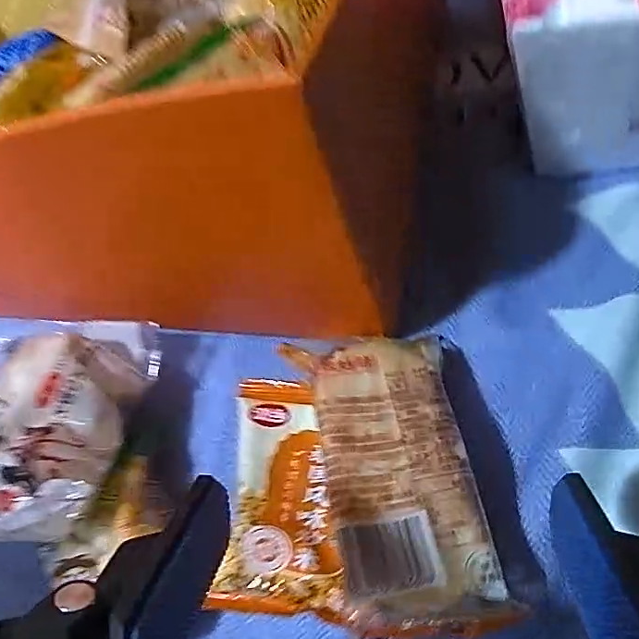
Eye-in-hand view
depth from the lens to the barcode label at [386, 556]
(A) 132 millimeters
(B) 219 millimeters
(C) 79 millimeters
A
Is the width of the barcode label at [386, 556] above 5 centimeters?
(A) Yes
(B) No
B
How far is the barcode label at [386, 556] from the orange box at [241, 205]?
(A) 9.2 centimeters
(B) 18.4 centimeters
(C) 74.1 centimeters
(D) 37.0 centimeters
A
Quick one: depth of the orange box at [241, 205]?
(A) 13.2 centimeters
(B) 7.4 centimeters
A
